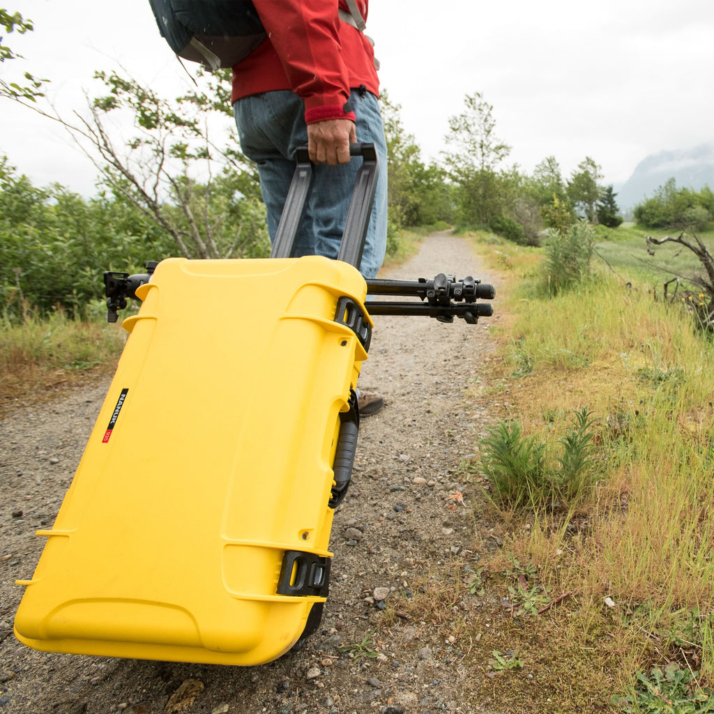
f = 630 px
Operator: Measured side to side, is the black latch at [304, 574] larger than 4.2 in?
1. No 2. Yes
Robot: 1
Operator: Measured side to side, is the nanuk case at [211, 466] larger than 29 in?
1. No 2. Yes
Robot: 1
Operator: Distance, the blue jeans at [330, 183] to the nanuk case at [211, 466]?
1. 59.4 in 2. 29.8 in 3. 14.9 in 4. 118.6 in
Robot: 2
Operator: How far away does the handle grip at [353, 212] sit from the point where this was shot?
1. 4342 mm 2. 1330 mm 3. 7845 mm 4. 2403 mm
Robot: 2
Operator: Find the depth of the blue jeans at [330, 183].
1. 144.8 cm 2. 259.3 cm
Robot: 1
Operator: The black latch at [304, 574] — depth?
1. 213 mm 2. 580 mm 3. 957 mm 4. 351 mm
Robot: 3
